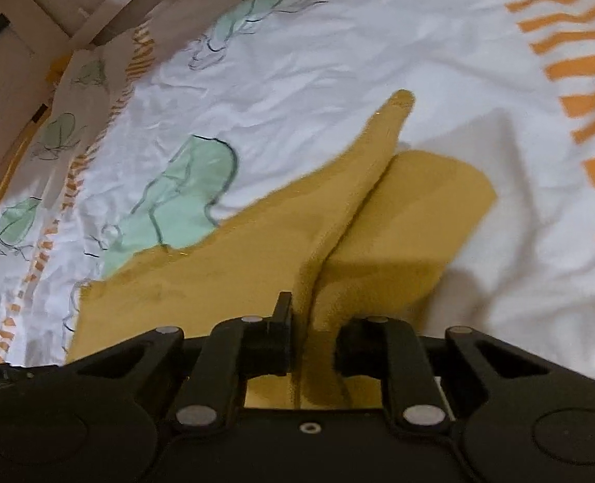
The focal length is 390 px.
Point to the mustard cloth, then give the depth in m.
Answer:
[215,268], 0.262 m

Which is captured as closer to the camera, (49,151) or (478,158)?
(478,158)

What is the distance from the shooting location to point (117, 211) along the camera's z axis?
19.10 inches

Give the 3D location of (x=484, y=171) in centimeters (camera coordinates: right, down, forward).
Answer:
(9.7, -3.6, 18.2)

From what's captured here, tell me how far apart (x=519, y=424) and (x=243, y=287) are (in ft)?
0.618

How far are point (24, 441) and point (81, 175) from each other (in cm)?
75.2

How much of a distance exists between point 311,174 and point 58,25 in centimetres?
141.4

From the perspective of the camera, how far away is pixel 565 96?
167 millimetres

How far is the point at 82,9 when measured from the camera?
996 millimetres

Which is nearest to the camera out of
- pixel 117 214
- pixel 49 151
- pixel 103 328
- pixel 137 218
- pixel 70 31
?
pixel 103 328

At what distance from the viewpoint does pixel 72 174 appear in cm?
71.4

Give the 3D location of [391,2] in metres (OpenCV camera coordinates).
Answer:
(0.093, -0.237, 0.323)

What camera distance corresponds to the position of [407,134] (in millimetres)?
223

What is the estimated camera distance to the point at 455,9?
0.257 metres

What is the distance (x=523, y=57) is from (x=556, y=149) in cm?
8.2

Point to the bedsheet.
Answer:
(411, 30)

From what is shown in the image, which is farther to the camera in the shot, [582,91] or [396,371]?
[582,91]

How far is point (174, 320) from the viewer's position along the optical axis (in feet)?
0.866

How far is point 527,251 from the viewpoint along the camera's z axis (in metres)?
0.150
